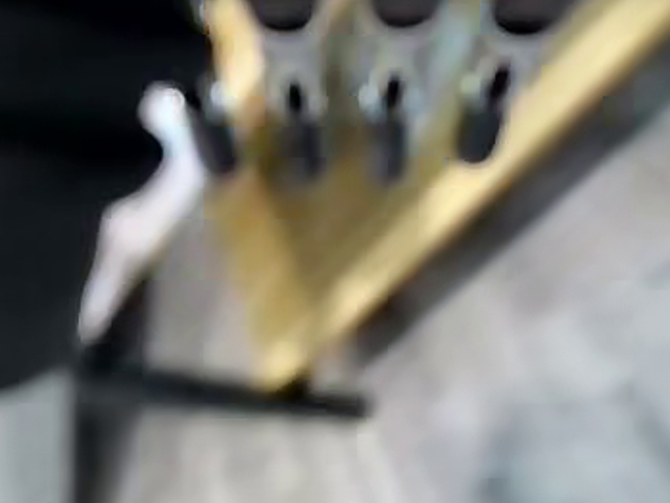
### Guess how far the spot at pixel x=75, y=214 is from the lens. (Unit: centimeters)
8 centimeters

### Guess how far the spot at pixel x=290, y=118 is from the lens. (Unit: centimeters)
14 centimeters

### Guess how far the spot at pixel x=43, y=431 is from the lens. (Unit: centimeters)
14 centimeters

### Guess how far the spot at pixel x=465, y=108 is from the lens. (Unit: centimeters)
13 centimeters

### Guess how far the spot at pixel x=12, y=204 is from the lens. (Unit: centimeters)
7 centimeters

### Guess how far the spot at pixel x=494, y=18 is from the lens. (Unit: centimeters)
11 centimeters

